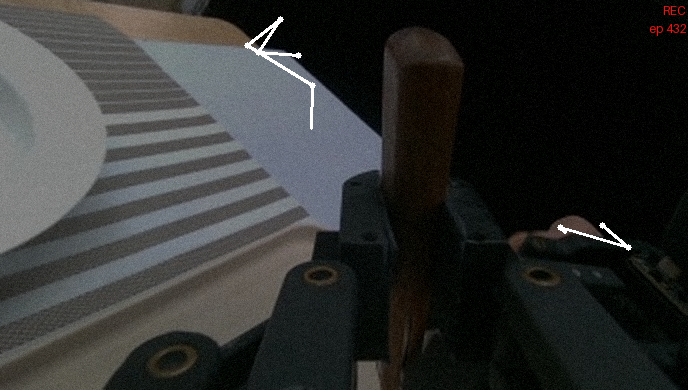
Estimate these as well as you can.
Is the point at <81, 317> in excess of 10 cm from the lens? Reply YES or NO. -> YES
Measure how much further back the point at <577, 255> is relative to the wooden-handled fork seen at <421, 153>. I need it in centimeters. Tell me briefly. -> Roughly 6.7 cm farther from the camera.
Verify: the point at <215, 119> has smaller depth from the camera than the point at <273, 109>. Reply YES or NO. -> YES
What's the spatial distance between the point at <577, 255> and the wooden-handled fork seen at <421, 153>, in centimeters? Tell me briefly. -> Roughly 10.1 cm in a straight line.
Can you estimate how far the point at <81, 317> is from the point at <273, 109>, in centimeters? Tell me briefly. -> It's about 28.2 cm.
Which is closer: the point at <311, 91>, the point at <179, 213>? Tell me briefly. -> The point at <179, 213> is closer to the camera.
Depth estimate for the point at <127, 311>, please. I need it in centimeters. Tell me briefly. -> The depth is 19.6 cm.
